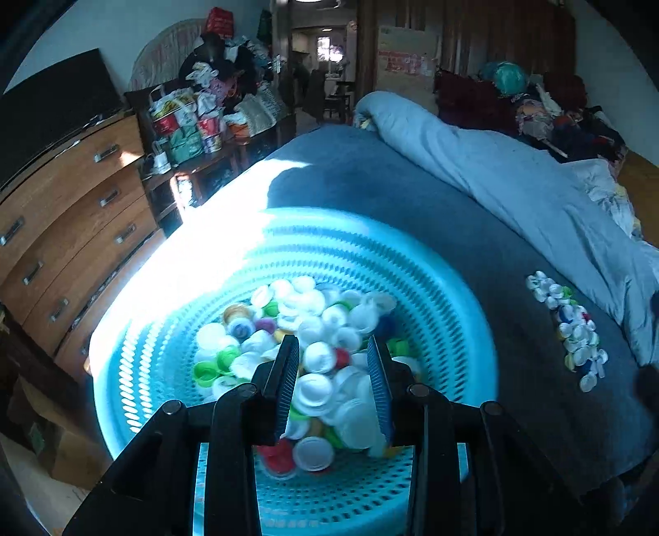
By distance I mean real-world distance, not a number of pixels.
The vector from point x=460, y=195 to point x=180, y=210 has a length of 113cm.
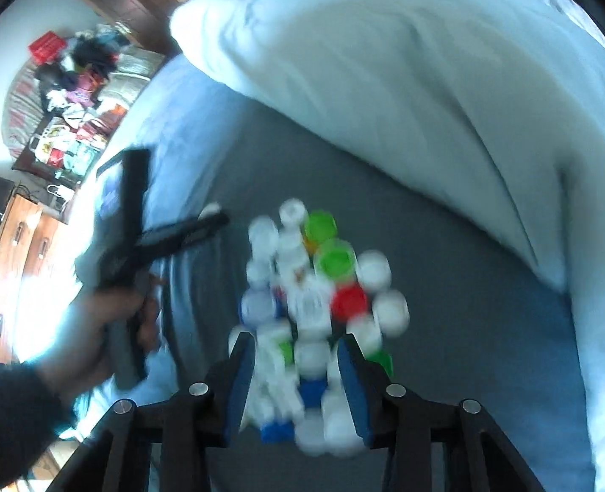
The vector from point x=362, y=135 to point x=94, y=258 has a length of 24cm.
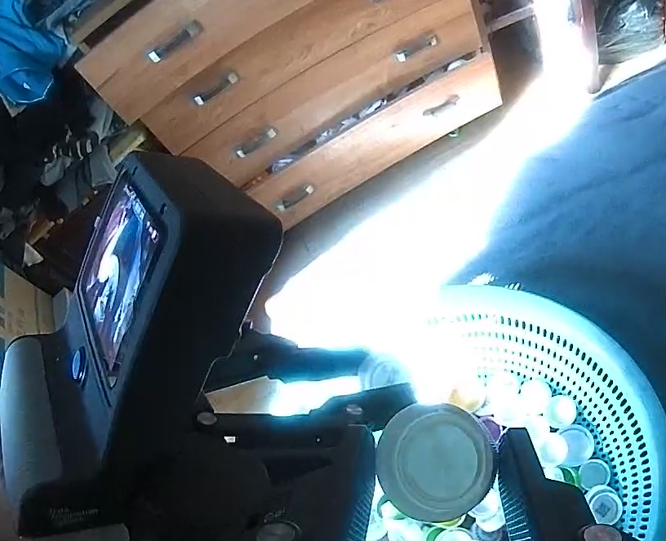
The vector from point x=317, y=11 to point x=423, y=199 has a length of 48cm.
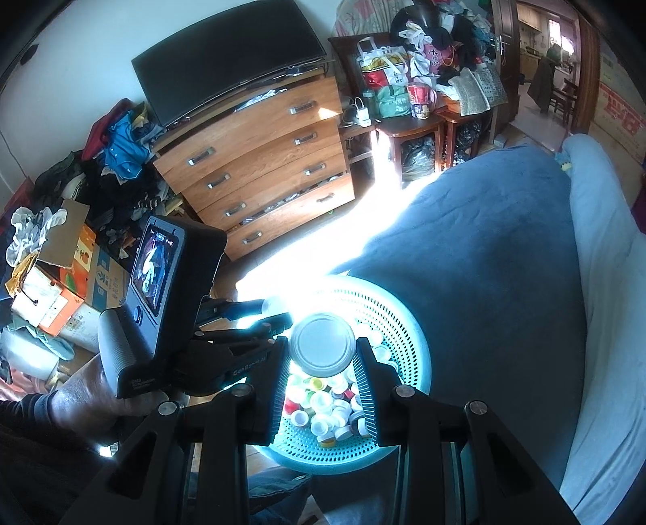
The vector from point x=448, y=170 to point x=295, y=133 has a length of 57cm.
